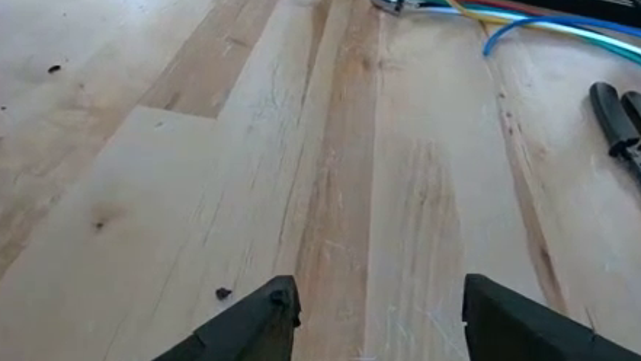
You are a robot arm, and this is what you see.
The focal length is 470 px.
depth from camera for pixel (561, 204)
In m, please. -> Maybe 0.247 meters.
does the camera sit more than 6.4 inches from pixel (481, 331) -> No
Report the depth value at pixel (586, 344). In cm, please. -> About 6.8 centimeters from the camera.
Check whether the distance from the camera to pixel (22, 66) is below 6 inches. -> No
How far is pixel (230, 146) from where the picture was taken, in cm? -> The depth is 24.4 centimeters.
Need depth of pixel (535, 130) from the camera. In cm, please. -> It's about 30.5 centimeters away.
